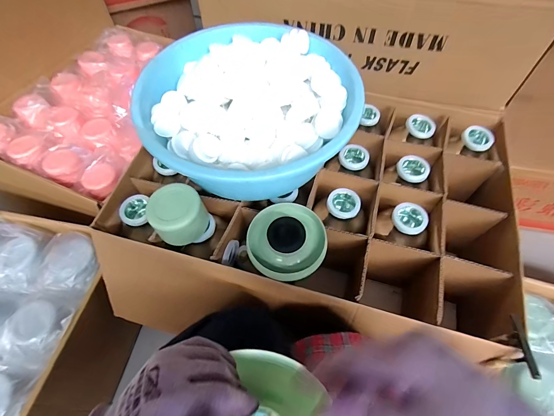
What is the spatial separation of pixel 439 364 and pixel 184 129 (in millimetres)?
455

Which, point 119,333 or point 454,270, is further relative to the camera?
point 119,333

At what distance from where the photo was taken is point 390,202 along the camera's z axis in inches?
21.91

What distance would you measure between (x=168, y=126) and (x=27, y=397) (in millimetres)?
480

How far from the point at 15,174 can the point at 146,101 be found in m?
0.334

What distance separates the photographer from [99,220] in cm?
50.9

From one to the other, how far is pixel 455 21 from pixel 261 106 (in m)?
0.381

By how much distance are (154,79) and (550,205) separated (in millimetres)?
1031

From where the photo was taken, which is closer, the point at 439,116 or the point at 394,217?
the point at 394,217

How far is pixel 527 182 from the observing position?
2.640 feet

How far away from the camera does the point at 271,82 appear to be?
0.549 metres

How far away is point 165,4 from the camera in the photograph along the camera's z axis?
1219 millimetres

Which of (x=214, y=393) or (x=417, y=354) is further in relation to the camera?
(x=214, y=393)

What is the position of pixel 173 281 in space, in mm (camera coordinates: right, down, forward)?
(-226, 159, 668)

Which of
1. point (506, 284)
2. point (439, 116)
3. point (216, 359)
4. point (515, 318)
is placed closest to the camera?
point (216, 359)

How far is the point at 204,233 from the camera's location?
49.2 cm

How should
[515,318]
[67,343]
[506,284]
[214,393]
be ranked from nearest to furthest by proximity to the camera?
1. [214,393]
2. [515,318]
3. [506,284]
4. [67,343]

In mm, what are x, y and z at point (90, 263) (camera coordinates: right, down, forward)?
(-356, 107, 587)

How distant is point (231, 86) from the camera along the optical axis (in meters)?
0.540

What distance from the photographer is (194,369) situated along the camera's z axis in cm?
24.6

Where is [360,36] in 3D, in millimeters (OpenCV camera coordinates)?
(164, -335, 600)

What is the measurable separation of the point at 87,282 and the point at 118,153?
12.58 inches

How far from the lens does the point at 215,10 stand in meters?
0.622
